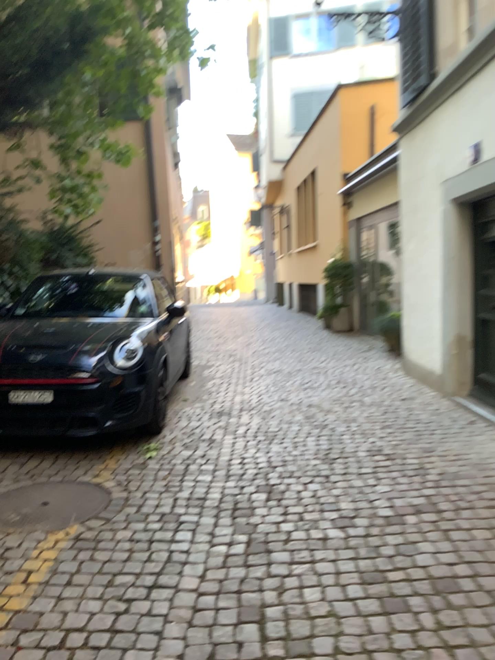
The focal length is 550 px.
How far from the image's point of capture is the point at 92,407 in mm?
4098

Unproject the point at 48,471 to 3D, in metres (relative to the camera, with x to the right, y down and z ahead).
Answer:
(-1.31, 0.99, 3.63)

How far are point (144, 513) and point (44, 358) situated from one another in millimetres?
1746

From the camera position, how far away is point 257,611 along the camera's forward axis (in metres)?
2.14

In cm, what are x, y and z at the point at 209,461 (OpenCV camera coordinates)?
(-26, 97, 383)

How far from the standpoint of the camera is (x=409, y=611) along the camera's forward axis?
2074 millimetres

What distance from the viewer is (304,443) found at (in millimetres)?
4105

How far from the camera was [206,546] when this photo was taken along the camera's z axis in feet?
8.68

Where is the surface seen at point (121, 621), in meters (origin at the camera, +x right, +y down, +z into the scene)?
(-0.48, 1.15, 2.11)

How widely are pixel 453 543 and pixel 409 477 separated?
0.82 m

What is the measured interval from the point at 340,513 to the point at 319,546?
14.4 inches

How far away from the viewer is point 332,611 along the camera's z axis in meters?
2.11

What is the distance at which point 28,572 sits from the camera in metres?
2.42

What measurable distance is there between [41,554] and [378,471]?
201 cm

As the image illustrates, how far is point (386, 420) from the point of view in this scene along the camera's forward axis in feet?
14.9

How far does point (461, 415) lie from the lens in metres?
4.57
